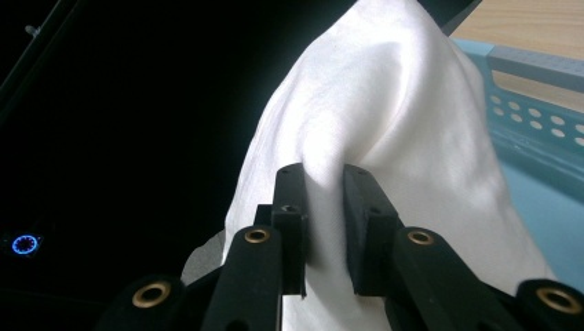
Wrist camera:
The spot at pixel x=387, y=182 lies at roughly 10.8 centimeters from the camera.
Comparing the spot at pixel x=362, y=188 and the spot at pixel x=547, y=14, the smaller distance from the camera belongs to the spot at pixel x=362, y=188.
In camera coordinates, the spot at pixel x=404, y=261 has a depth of 6.1 centimeters.
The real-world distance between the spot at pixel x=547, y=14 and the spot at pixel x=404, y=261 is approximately 35.7 centimeters.
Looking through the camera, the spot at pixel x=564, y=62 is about 17.7 centimeters away.
